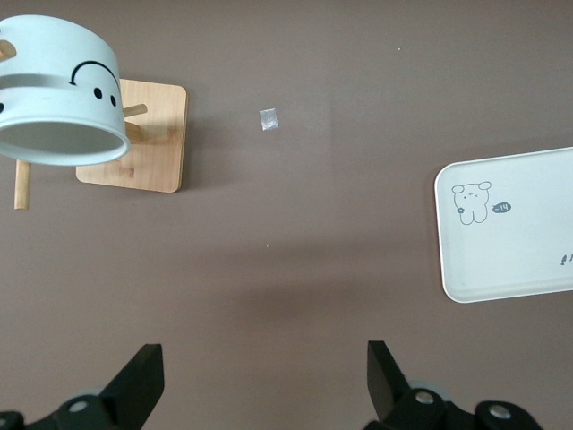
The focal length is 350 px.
- If the camera focused exactly on the small pale scrap at (269, 119), would the white smiley cup at (58, 98) be blurred because it lies in front of the focus or behind the focus?
= in front of the focus
- Does reaching the small pale scrap at (269, 119) with the camera take a longer move than reaching the white smiley cup at (58, 98)?
= yes
- With pixel columns counted from the left edge, is the white smiley cup at (58, 98)'s column minus the centre column negative or positive?
= negative
- After rotating the picture a whole turn, is the small pale scrap at (269, 119) on the right or left of the white smiley cup at (58, 98)?
= right
